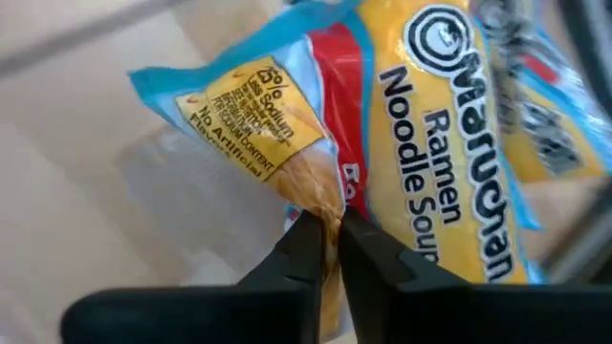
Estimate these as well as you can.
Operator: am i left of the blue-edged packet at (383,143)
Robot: yep
